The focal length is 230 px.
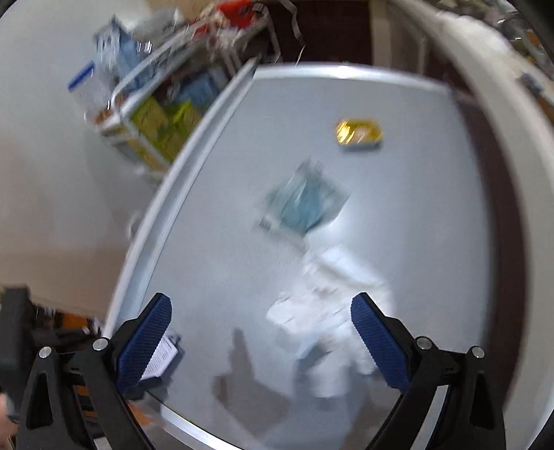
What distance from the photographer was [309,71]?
0.33 meters

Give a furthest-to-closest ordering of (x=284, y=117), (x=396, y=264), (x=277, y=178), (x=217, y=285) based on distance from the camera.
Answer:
(x=284, y=117) → (x=277, y=178) → (x=217, y=285) → (x=396, y=264)

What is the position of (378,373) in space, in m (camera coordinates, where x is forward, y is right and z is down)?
(0.137, 0.083, 0.115)

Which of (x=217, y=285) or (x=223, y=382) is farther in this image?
(x=217, y=285)

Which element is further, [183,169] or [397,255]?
[183,169]

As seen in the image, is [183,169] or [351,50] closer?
[183,169]

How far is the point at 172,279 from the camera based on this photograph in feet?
0.71

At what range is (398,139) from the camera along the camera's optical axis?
0.750 feet

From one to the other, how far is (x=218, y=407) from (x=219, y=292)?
11.2 cm

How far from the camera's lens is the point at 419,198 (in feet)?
0.63

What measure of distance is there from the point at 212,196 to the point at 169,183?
6.1cm

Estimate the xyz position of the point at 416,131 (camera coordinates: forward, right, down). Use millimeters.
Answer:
(229, 176, -119)

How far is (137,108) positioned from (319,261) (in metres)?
0.54

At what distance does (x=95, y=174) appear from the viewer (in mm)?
509

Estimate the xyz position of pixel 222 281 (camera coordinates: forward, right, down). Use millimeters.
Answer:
(203, -50, 53)

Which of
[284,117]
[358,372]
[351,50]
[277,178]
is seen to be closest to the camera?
[358,372]

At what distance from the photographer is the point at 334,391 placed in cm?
13.9

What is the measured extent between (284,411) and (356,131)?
11.04 inches

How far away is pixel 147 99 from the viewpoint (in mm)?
444

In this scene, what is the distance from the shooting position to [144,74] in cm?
42.1

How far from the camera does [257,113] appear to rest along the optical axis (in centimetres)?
30.3

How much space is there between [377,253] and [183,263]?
19.0cm

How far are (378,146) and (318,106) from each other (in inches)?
4.18
